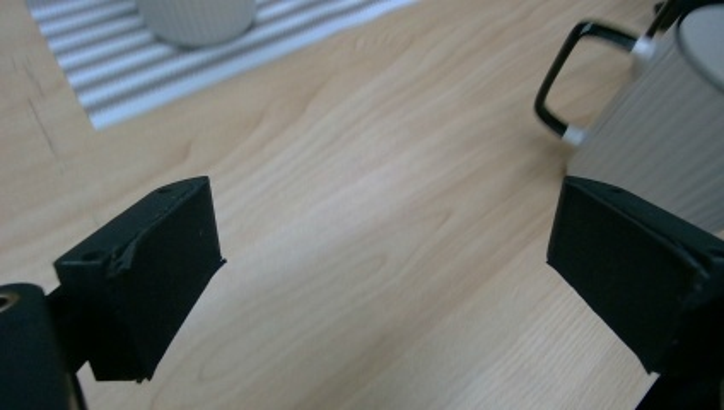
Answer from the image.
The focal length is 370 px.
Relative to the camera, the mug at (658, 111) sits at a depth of 0.171 metres.
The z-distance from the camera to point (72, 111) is 0.243 metres.
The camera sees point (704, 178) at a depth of 0.164 metres.
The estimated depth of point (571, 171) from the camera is 0.236 metres.
